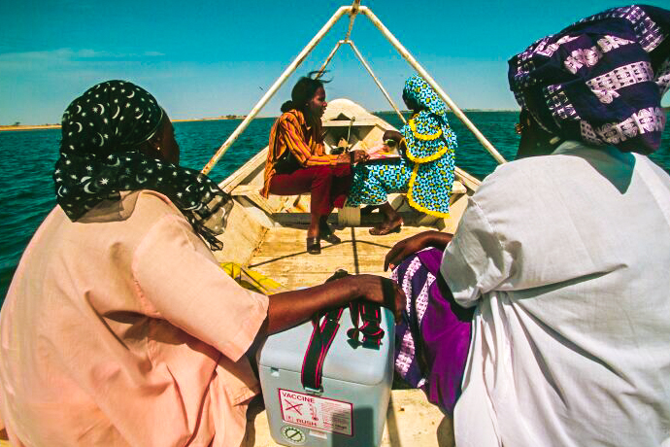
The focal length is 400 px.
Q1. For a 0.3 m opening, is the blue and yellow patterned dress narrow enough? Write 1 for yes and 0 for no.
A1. 0

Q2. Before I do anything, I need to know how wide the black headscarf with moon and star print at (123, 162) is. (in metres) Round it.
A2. 0.4 m

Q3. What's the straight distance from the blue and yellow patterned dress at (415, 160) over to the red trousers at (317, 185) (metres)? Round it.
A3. 0.6 m

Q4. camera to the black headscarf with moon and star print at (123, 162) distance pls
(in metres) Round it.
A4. 0.9 m

